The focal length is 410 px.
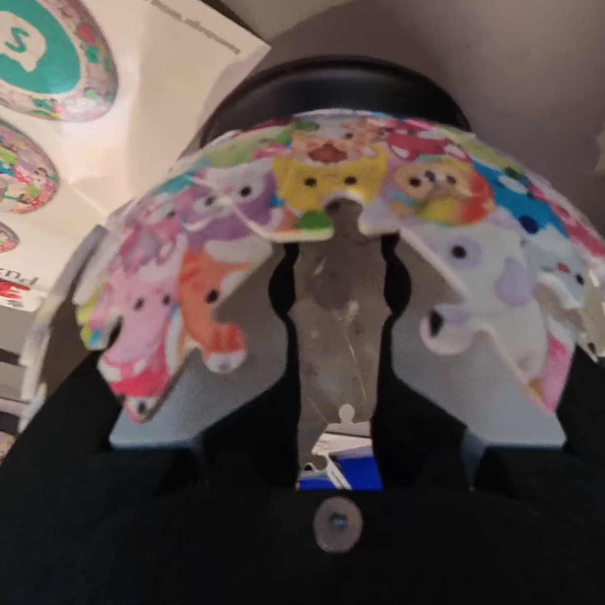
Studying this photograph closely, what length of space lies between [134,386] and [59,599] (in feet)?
0.072

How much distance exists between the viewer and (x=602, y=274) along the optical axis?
5.7cm

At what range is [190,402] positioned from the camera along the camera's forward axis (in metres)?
0.072

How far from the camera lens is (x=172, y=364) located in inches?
2.28

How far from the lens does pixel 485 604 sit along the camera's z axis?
0.047 m

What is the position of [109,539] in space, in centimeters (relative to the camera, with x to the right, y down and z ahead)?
(-2.2, 2.7, 5.6)

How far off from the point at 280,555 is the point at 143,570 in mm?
15

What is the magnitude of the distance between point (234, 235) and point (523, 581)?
5.2 cm

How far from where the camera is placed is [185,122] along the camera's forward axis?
117 mm

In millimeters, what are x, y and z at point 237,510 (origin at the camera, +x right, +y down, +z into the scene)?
(-7, 24, 56)

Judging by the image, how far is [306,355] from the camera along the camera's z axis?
16.6 cm

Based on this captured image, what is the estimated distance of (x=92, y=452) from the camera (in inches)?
2.69

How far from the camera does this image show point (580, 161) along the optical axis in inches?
4.99

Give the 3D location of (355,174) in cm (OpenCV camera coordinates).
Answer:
(0.7, -1.8, 5.5)

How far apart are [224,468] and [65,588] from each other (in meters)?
0.020

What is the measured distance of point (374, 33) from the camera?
0.090 meters
